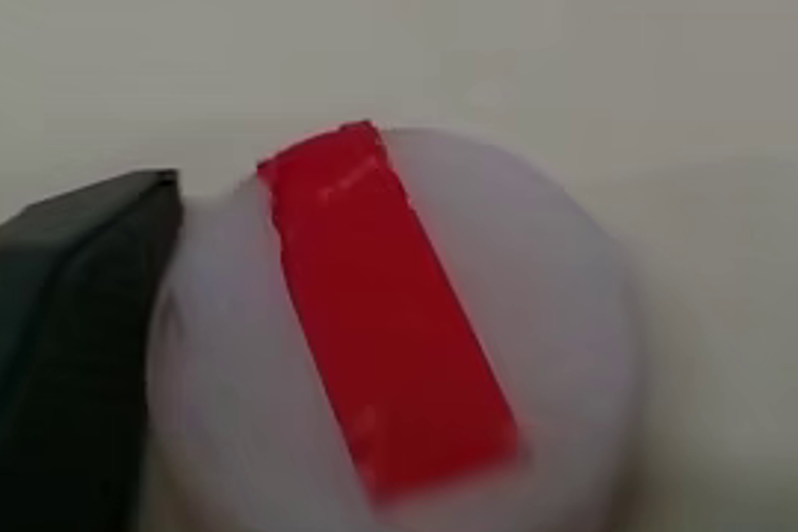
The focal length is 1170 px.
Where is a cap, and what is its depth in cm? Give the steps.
Position in the image: (391, 379)
Endpoints: (150, 369), (632, 417)
Span in pixels = √((632 − 150)² + (417 − 369)²) = 484 px
Actual span ≈ 3.7 cm
Distance from the camera = focal length × actual span ÷ span in pixels = 1170 × 3.7 ÷ 484 = 8.9 cm
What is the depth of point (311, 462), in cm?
8.6
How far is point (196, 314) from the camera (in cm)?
8.8
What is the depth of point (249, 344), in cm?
9.0
